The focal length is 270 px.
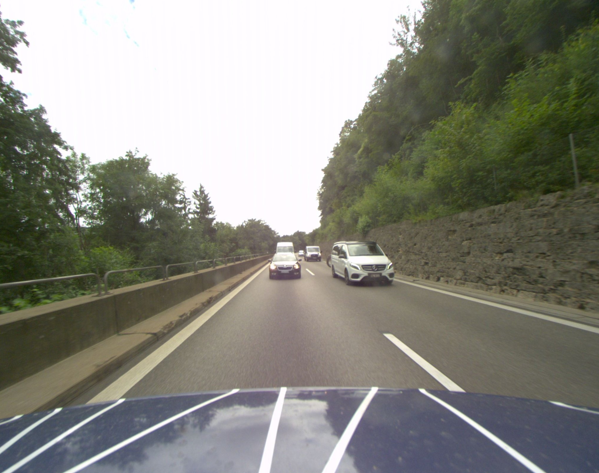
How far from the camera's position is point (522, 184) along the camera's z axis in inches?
351

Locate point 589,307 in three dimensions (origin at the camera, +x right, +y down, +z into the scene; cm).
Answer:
(598, 149, 586)

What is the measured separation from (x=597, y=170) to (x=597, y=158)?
36 cm

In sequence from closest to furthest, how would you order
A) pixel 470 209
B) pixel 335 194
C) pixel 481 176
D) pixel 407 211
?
1. pixel 481 176
2. pixel 470 209
3. pixel 407 211
4. pixel 335 194

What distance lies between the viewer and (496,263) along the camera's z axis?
869cm

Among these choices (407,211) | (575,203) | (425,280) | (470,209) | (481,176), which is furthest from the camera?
(407,211)

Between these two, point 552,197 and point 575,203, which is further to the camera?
point 552,197

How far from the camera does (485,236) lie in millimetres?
9508

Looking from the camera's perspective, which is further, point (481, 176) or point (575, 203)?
point (481, 176)

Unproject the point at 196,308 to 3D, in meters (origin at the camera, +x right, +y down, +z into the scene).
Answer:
(-2.87, 2.01, 7.18)

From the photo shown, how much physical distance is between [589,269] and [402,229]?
10.4m

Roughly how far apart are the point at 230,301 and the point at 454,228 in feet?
30.5

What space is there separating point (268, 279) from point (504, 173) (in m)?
11.6

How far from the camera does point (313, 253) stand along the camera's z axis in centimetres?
3921

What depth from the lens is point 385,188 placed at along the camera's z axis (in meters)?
20.5

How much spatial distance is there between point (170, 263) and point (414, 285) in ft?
63.9

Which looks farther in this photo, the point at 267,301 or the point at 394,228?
the point at 394,228

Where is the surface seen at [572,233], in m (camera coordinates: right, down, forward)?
(6.35, -0.05, 6.72)

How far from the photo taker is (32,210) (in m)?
8.28

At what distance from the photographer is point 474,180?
10.8 m

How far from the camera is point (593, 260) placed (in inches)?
241

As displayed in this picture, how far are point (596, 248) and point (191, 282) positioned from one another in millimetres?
10125

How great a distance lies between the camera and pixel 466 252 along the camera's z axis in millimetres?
10192
